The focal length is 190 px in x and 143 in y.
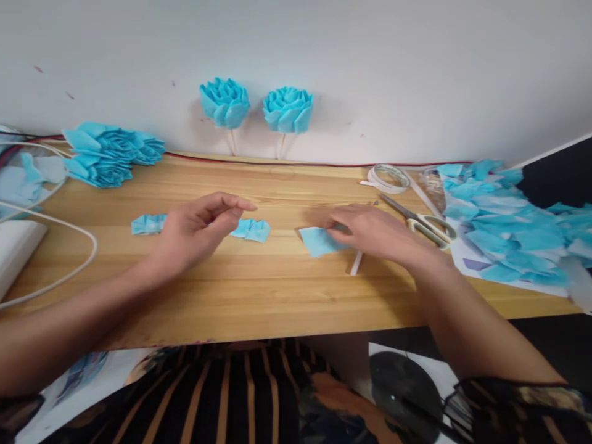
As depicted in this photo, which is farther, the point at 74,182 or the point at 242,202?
the point at 74,182

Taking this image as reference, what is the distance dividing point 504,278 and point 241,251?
45.4cm

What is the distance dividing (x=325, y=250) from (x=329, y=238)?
0.024 m

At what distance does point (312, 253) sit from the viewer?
307 millimetres

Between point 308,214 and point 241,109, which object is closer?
point 241,109

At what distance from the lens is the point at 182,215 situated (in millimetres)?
158

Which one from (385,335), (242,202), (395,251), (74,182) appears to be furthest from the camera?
(385,335)

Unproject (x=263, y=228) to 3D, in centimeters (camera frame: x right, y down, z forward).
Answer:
(-5.1, 1.4, 29.4)

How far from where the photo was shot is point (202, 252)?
6.42 inches

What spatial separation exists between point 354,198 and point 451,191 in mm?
203

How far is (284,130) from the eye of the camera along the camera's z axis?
0.909 ft

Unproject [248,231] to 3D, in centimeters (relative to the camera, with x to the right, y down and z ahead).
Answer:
(-7.2, 2.0, 28.3)

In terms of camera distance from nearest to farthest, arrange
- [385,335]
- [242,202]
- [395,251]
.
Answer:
[242,202] → [395,251] → [385,335]

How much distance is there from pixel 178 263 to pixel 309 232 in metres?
0.197

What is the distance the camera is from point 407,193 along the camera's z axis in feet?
1.513

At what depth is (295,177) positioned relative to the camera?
1.258ft

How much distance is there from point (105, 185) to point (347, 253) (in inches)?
15.41

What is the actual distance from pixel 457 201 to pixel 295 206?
30.8 cm

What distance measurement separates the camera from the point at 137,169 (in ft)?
0.992

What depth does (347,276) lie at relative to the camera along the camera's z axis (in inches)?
11.76

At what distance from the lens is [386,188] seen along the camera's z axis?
42.0 cm

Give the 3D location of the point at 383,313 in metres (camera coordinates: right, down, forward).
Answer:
(0.116, 0.162, 0.276)

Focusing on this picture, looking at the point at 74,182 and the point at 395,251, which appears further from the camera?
the point at 74,182
